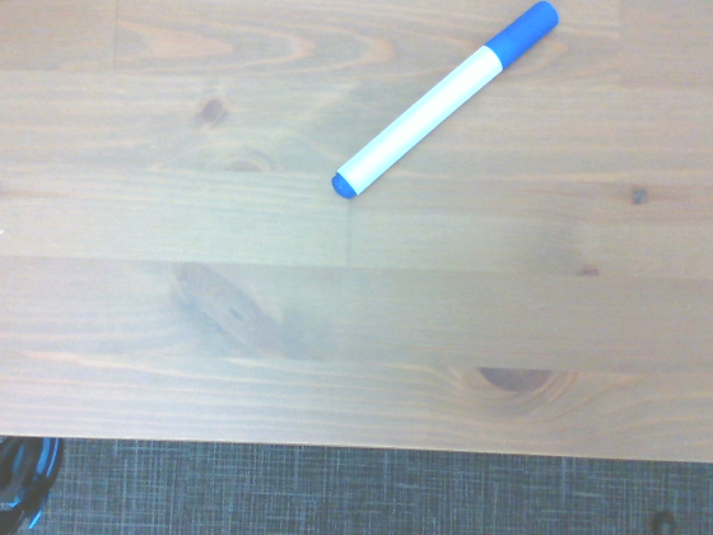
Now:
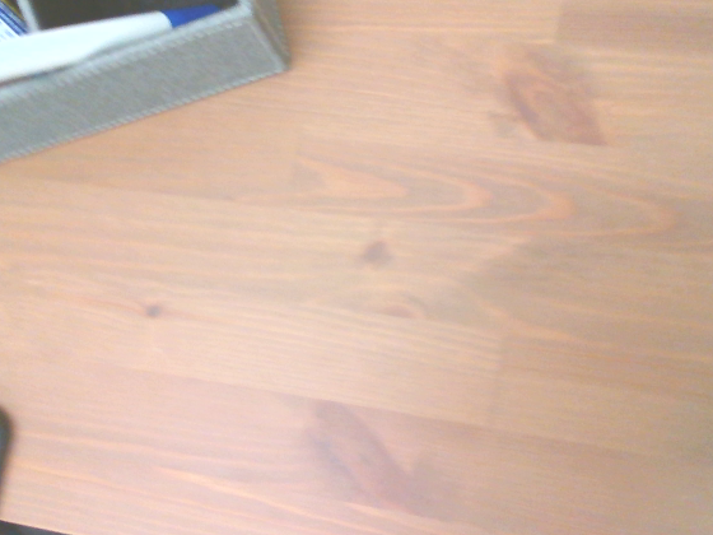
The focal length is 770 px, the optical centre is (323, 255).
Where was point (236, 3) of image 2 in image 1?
out of view
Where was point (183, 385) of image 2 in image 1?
[29, 263]
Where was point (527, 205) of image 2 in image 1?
[353, 52]
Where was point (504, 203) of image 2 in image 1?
[332, 51]
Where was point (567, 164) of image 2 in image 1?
[386, 10]
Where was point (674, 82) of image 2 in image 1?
out of view
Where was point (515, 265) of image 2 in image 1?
[347, 110]
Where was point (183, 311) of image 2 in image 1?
[21, 188]
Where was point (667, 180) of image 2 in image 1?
[477, 16]
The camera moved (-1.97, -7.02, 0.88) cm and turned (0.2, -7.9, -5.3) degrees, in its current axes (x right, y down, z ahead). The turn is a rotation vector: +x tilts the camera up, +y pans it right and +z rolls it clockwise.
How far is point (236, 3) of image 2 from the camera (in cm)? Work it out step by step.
Same point in image 1: out of view, so can't triangulate
Depth by eye ≈ 38.0 cm
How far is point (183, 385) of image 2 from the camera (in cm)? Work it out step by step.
Same point in image 1: (29, 263)
Lens distortion: small
With the camera's turn undone = (29, 263) rotated by (-0.2, 7.9, 5.3) degrees = (145, 244)
Disparity in y = 244 - 385 = -141 px
Pixels from centre = 244 - 255 = -11 px
Depth = (focal length · move down - pixels from centre · move ahead) / disparity = (770 · (-7.02) - (-11) · 0.88) / (-141) = (-5405.4 - (-9.68)) / (-141) = -5395.72 / (-141) = 38.3 cm
